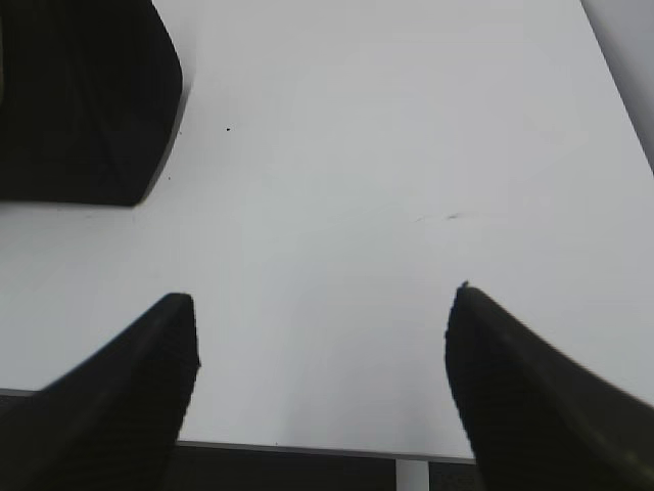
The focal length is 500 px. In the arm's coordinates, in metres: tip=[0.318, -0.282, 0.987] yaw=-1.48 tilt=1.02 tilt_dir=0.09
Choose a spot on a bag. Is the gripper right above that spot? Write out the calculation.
Bag: pixel (88, 101)
Going straight down, the gripper lands at: (318, 478)
Offset right in the image ~ -0.154 m
Offset up in the image ~ 0.214 m
Image right, in the arm's axes = (cos(yaw), sin(yaw)) = (cos(-1.48), sin(-1.48)) = (0.091, -0.996)
Image up, in the arm's axes = (-sin(yaw), cos(yaw)) = (0.996, 0.091)
Move = offset right * image right + offset up * image up = -0.154 * (0.091, -0.996) + 0.214 * (0.996, 0.091) = (0.199, 0.173) m
Target = tip + move = (0.318, -0.282) + (0.199, 0.173) = (0.517, -0.109) m
Length of the move = sqrt(0.199**2 + 0.173**2) = 0.264 m
Lined up (within 0.02 m)? 0.264 >= 0.02, so no
